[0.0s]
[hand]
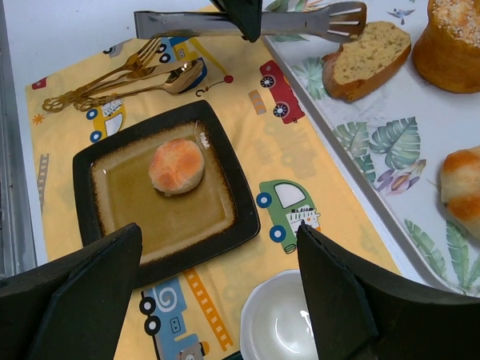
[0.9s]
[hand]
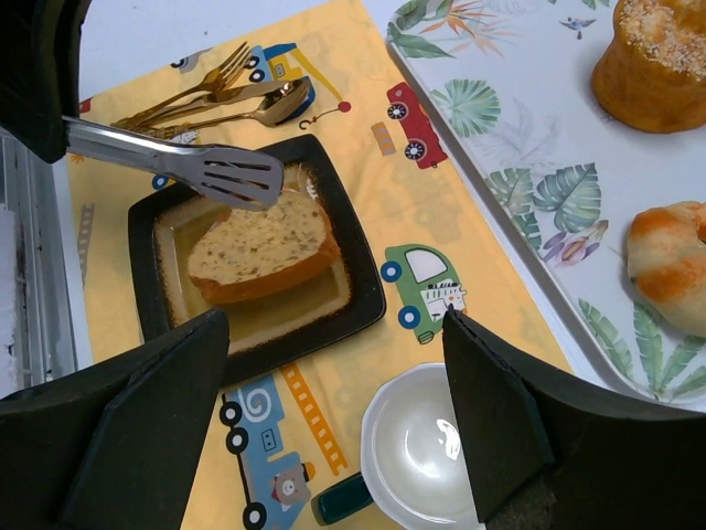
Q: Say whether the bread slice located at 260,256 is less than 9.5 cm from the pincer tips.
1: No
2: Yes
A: 1
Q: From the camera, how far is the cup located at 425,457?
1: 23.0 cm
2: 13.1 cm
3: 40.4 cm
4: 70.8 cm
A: 1
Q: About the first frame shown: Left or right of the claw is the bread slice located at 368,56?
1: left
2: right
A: 2
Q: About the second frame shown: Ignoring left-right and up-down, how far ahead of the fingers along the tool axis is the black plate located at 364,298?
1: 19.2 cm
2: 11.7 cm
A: 2
